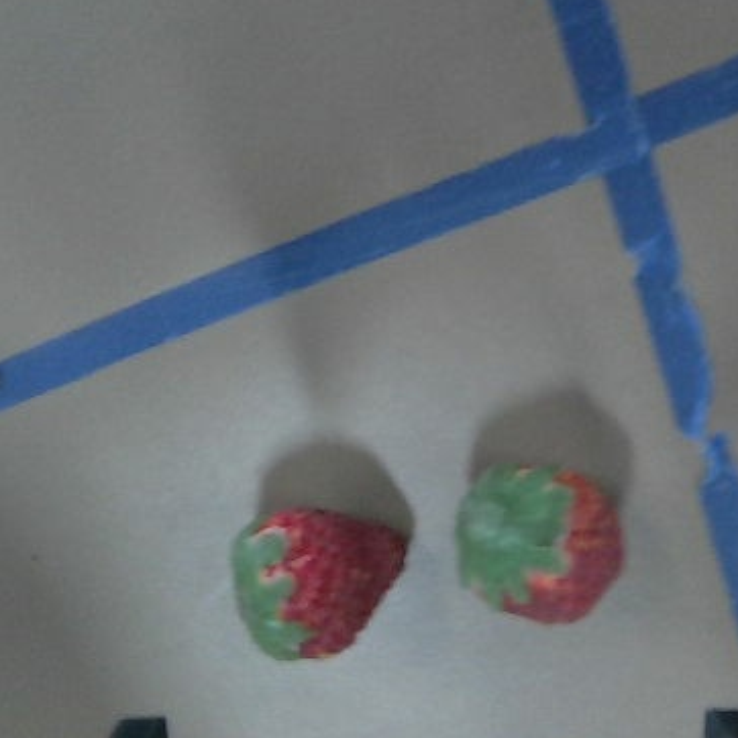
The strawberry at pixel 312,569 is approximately 3.1 cm in width.
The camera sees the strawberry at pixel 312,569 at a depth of 18.3 cm.
